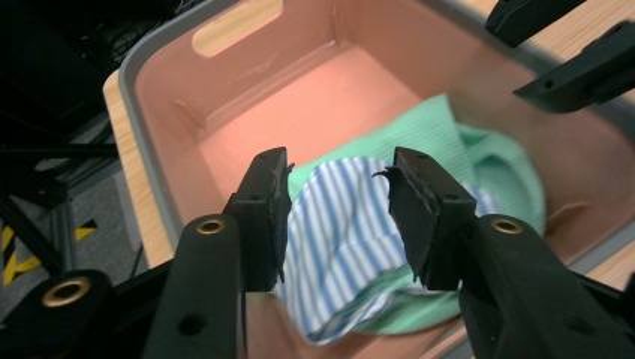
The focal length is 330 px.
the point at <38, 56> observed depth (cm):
108.5
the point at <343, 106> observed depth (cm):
27.5
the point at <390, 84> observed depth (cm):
27.4
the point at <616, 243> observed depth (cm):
11.3
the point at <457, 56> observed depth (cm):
19.5
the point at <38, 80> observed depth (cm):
111.3
